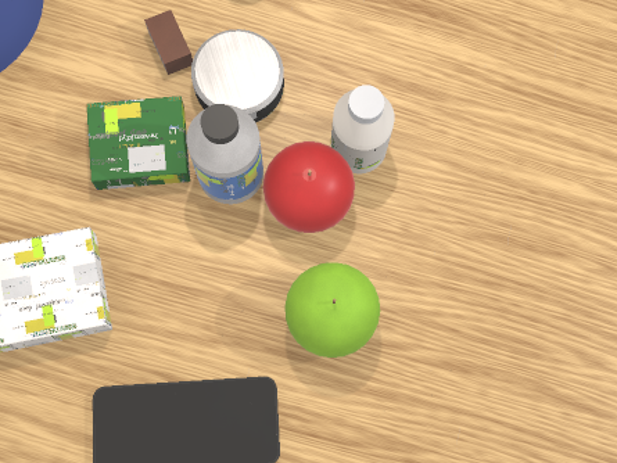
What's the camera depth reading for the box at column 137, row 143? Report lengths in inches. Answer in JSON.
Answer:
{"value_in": 35.4}
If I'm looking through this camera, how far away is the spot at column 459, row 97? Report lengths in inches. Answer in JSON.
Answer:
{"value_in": 37.2}
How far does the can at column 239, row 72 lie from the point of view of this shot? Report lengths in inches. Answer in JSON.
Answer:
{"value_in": 35.9}
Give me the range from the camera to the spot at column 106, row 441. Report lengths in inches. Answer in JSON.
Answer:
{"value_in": 33.6}
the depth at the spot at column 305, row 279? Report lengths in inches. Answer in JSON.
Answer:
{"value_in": 32.9}
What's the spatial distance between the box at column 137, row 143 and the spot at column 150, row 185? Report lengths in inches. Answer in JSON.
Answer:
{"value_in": 1.6}
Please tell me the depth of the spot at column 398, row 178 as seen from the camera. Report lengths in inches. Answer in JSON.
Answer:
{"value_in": 36.4}
